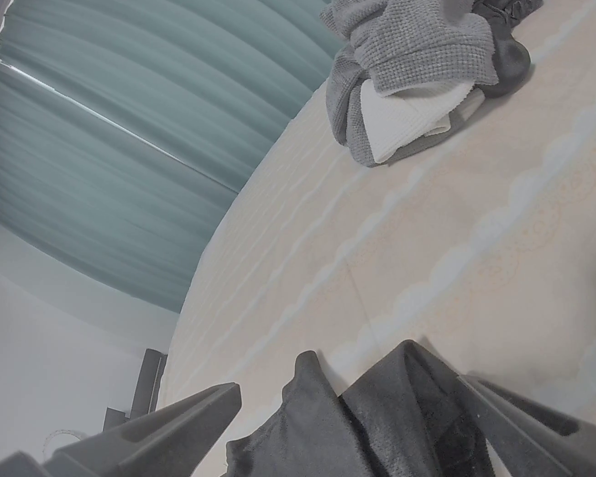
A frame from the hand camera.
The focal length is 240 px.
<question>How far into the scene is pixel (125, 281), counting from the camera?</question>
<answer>Depth: 80.2 in.</answer>
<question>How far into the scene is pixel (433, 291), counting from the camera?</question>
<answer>Depth: 4.1 in.</answer>
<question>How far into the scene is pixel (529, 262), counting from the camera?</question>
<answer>Depth: 2.7 in.</answer>
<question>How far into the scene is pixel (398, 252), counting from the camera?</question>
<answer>Depth: 5.4 in.</answer>
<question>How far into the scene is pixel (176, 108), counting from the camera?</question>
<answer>Depth: 49.7 in.</answer>
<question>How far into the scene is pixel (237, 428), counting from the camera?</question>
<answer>Depth: 7.9 in.</answer>
